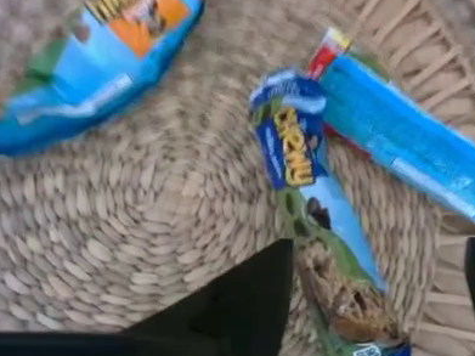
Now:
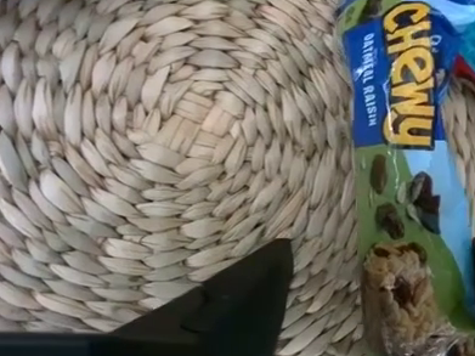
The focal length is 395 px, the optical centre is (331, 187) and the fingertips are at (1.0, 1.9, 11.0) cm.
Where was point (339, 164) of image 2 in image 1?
[270, 201]
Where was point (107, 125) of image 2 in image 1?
[122, 204]
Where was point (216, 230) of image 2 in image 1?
[199, 256]
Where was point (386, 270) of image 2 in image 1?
[307, 257]
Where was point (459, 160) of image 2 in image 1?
[347, 185]
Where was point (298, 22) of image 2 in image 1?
[229, 121]
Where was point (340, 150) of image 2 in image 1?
[269, 192]
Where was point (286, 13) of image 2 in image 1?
[221, 117]
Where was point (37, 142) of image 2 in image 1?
[81, 222]
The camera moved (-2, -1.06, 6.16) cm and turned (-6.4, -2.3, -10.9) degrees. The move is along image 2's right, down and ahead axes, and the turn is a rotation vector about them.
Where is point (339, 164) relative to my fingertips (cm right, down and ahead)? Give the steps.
Same point in image 1: (270, 201)
Lens distortion: small
Without the rotation = (270, 201) rotated by (6.4, 2.3, 10.9) degrees = (289, 147)
Disparity in x = 289 - 339 = -50 px
Pixels from centre = 289 - 331 = -42 px
Depth = (focal length * move right - pixels from centre * move ahead) / disparity = (395 * (-2) - (-42) * 6.16) / (-50) = (-790 - (-258.72)) / (-50) = -531.28 / (-50) = 10.6 cm
Right of the camera = (x - centre x) * depth / focal length = (339 - 331) * 10.6 / 395 = 0.2 cm
Down from the camera = (y - centre y) * depth / focal length = (164 - 187) * 10.6 / 395 = -0.6 cm
From the fingertips = (right, down, depth) - fingertips = (0.2, -0.6, 10.6) - (1.0, 1.9, 11.0) = (-0.8, -2.5, -0.4) cm
Between the fingers? no
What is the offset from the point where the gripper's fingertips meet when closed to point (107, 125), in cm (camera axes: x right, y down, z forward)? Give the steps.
Same point in image 1: (122, 204)
Lens distortion: small
Without the rotation = (122, 204) rotated by (6.4, 2.3, 10.9) degrees = (145, 122)
Disparity in x = 145 - 107 = 38 px
Pixels from centre = 145 - 331 = -186 px
Depth = (focal length * move right - pixels from centre * move ahead) / disparity = (395 * (-2) - (-186) * 6.16) / 38 = (-790 - (-1145.76)) / 38 = 355.76 / 38 = 9.4 cm
Right of the camera = (x - centre x) * depth / focal length = (107 - 331) * 9.4 / 395 = -5.3 cm
Down from the camera = (y - centre y) * depth / focal length = (125 - 187) * 9.4 / 395 = -1.5 cm
From the fingertips = (right, down, depth) - fingertips = (-5.3, -1.5, 9.4) - (1.0, 1.9, 11.0) = (-6.3, -3.4, -1.6) cm
Between the fingers? no
